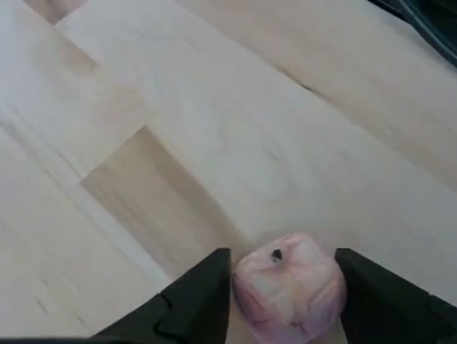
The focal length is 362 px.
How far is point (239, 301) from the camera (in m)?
0.096
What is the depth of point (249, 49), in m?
0.147
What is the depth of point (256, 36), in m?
0.149
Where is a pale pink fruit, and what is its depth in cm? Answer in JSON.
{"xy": [287, 293], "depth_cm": 9.1}
